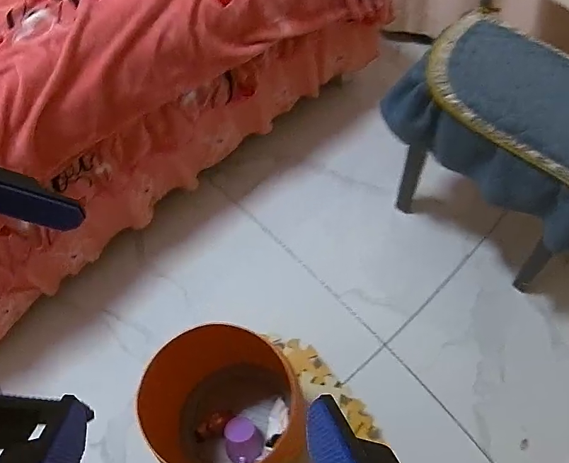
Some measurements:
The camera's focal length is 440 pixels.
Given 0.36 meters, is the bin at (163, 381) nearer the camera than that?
nope
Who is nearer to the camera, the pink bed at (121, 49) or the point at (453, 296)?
The pink bed at (121, 49) is nearer.
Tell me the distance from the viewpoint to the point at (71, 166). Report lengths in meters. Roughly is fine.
It's 0.77 meters away.
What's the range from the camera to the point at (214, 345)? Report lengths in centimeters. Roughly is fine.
Roughly 66 centimeters.
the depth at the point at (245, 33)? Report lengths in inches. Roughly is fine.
That's 34 inches.
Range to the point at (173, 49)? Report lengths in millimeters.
I'd say 765 millimeters.
